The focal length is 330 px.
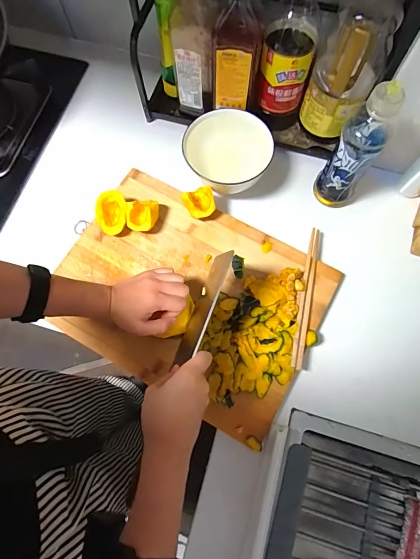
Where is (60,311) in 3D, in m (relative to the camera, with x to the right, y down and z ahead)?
(-0.182, 0.039, 0.406)

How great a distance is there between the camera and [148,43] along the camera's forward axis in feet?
2.208

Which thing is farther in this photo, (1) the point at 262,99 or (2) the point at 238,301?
(1) the point at 262,99

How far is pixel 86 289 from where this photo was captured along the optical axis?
425mm

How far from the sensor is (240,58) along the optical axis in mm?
493

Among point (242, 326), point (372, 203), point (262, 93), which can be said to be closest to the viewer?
point (242, 326)

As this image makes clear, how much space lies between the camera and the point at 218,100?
1.867 ft

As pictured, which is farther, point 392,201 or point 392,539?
point 392,201

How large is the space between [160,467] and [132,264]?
1.068 ft

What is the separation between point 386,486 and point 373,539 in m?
0.079

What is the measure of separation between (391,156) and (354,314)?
0.309 metres

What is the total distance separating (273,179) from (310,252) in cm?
15.7

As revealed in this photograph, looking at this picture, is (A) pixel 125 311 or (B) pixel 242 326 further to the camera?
(B) pixel 242 326

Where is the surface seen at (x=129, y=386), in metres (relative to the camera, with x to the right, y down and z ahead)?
(-0.275, 0.369, 1.139)

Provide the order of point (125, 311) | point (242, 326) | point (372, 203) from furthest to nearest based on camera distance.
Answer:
point (372, 203)
point (242, 326)
point (125, 311)

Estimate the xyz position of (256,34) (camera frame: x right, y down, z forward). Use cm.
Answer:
(6.8, -35.3, 47.8)

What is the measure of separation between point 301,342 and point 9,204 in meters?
0.553

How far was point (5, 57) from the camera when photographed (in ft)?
2.083

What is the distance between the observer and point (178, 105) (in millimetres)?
648

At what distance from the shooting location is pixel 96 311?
423 millimetres

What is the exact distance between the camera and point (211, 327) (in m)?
0.505

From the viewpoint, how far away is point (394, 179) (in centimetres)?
61.1

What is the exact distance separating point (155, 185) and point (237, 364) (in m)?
0.347
